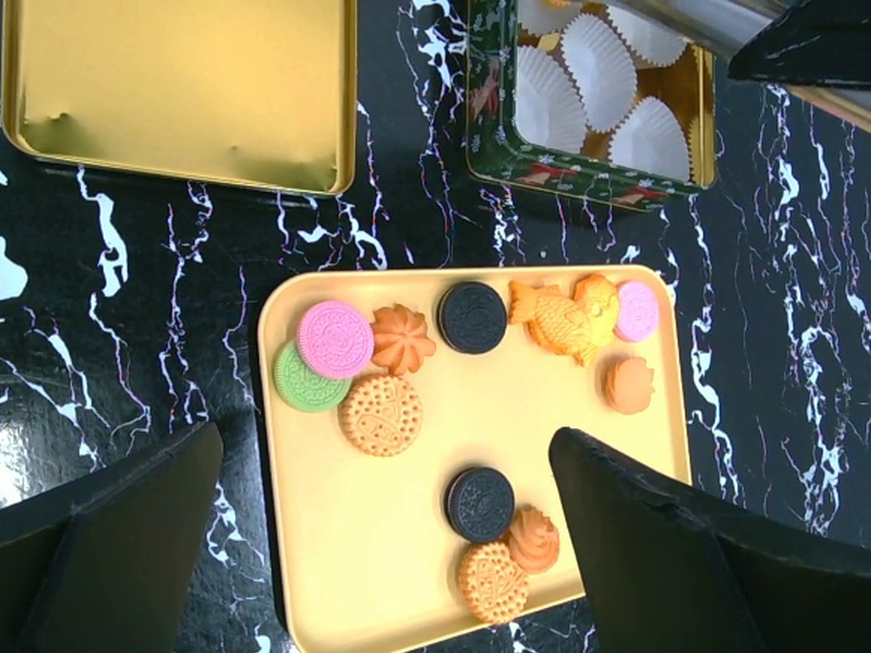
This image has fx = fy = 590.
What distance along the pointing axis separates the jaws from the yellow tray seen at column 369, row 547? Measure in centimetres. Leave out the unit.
5.7
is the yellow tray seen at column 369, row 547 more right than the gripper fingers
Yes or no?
no
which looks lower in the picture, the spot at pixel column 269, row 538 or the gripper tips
the spot at pixel column 269, row 538
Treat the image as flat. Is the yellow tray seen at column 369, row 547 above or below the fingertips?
below
